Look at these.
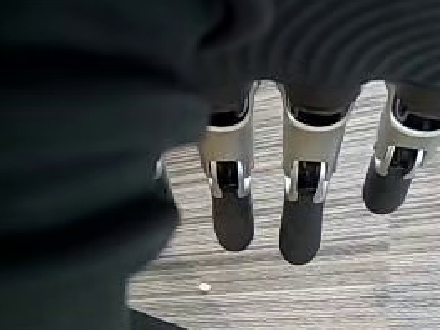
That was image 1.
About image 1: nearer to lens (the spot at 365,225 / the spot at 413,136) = spot at 413,136
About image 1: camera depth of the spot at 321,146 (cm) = 14
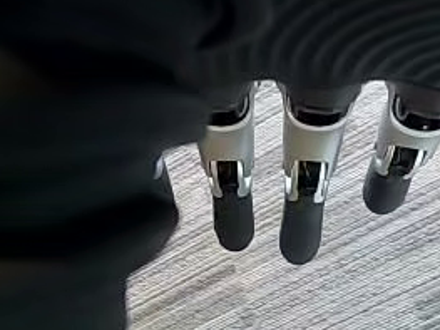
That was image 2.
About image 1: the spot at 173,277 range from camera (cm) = 73
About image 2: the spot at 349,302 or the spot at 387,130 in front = spot at 387,130
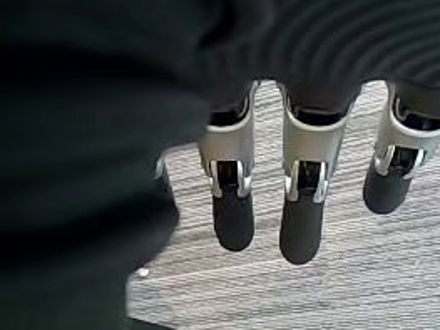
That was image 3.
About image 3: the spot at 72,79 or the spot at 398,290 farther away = spot at 398,290
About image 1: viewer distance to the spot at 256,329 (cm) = 63
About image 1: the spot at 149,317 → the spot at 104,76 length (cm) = 45
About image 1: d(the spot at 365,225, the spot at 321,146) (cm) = 52
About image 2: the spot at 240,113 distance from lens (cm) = 11
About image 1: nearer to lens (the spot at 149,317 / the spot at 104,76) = spot at 104,76
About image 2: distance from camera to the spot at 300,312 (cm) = 56
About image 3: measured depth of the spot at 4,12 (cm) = 4
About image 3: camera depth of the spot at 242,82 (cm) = 7
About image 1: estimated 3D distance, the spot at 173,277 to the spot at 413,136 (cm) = 63
